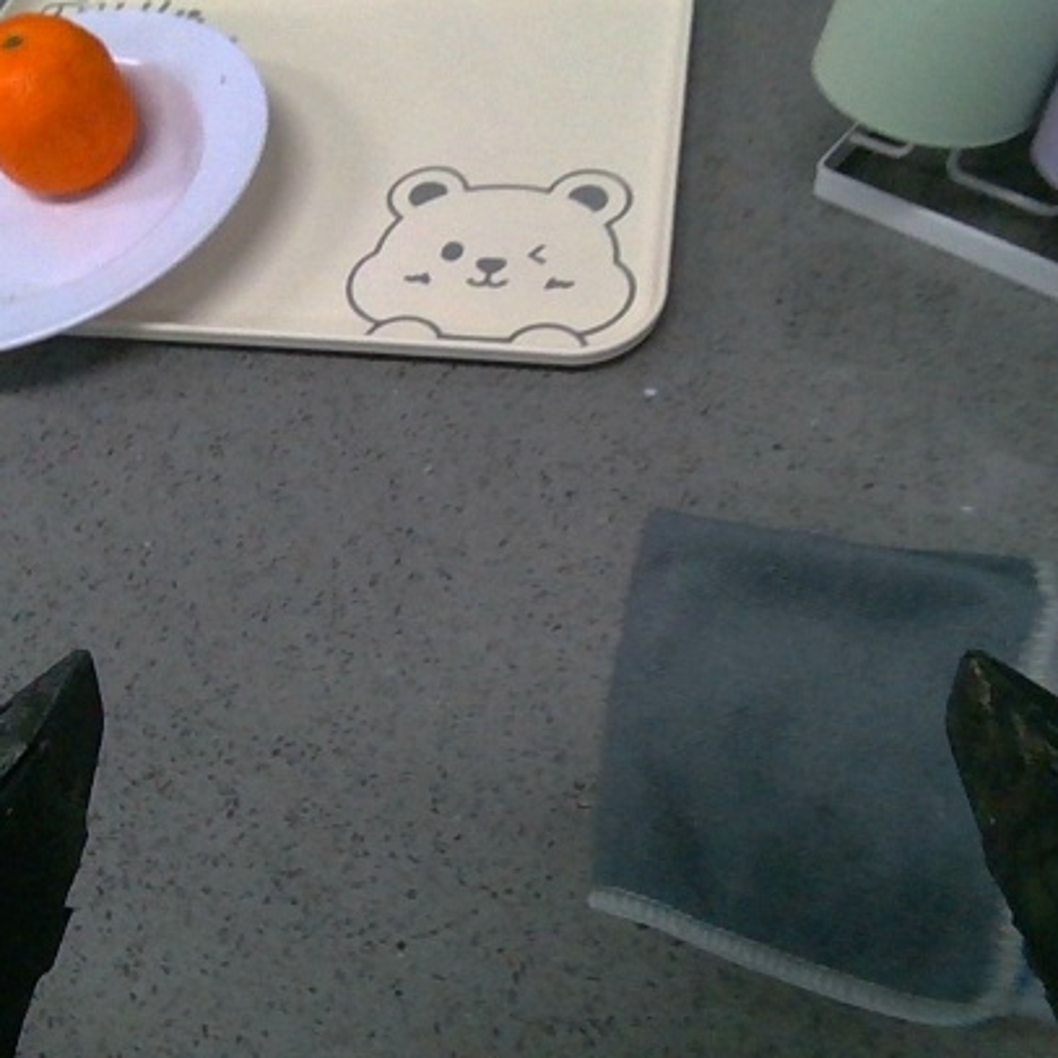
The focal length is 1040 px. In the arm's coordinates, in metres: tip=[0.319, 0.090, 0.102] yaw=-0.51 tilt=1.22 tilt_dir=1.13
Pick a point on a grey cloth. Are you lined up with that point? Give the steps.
Grey cloth: pixel (783, 812)
Where the gripper would land if lowered straight down: (595, 1055)
Gap right in the image: about 0.057 m
Gap up in the image: about 0.055 m
Image right, in the arm's axes = (cos(yaw), sin(yaw)) = (cos(-0.51), sin(-0.51)) = (0.873, -0.488)
Image up, in the arm's axes = (-sin(yaw), cos(yaw)) = (0.488, 0.873)
Move = gap right * image right + gap up * image up = 0.057 * (0.873, -0.488) + 0.055 * (0.488, 0.873) = (0.077, 0.020) m
New position = tip + move = (0.319, 0.090) + (0.077, 0.020) = (0.396, 0.110) m
Length of the move = sqrt(0.077^2 + 0.020^2) = 0.080 m
Lined up (within 0.02 m)? 0.080 >= 0.02, so no
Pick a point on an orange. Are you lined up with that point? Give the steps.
Orange: pixel (48, 107)
Where the gripper would land if lowered straight down: (595, 1055)
Gap right in the image: about -0.195 m
Gap up in the image: about 0.345 m
Image right, in the arm's axes = (cos(yaw), sin(yaw)) = (cos(-0.51), sin(-0.51)) = (0.873, -0.488)
Image up, in the arm's axes = (-sin(yaw), cos(yaw)) = (0.488, 0.873)
Move = gap right * image right + gap up * image up = -0.195 * (0.873, -0.488) + 0.345 * (0.488, 0.873) = (-0.002, 0.396) m
New position = tip + move = (0.319, 0.090) + (-0.002, 0.396) = (0.317, 0.486) m
Length of the move = sqrt((-0.002)^2 + 0.396^2) = 0.396 m
Lined up (within 0.02 m)? 0.396 >= 0.02, so no
